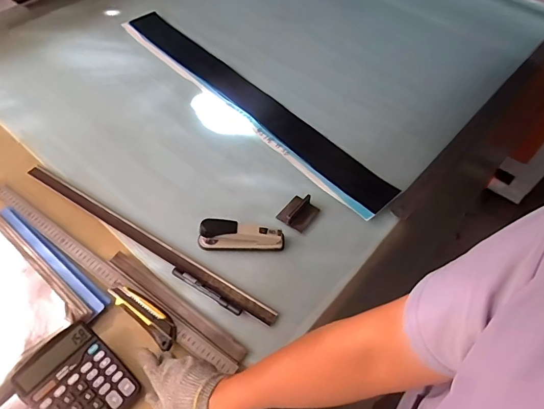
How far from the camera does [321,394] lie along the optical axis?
1.387ft

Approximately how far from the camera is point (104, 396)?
554mm

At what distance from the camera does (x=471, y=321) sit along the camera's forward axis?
10.90 inches

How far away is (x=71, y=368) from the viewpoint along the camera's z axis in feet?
1.85

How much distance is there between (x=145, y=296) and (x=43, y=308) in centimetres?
15.0

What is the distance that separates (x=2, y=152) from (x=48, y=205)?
182mm

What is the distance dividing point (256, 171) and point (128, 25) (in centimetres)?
60.2

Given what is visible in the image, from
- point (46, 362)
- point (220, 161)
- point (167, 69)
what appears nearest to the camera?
point (46, 362)

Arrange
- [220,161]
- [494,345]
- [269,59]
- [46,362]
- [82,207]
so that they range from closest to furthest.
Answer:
[494,345] < [46,362] < [82,207] < [220,161] < [269,59]

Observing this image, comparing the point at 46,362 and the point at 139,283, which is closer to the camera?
the point at 46,362

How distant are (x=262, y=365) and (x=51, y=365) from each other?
1.028 ft

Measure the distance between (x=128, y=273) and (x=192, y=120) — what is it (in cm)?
38.4

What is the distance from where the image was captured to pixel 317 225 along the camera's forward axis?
763mm

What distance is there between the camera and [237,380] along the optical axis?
0.47 m

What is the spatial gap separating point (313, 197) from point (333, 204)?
0.04m

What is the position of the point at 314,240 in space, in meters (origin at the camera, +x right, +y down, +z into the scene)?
(0.080, 0.067, 0.744)

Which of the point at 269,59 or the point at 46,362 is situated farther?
the point at 269,59

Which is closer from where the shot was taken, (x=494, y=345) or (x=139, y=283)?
(x=494, y=345)

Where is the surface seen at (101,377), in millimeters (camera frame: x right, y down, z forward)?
(-243, 246, 565)

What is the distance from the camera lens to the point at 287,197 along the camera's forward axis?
0.80 metres

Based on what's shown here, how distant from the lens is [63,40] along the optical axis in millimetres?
1096

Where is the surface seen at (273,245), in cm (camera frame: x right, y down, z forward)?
(0.2, 7.3, 70.5)

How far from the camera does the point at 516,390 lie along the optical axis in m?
0.22
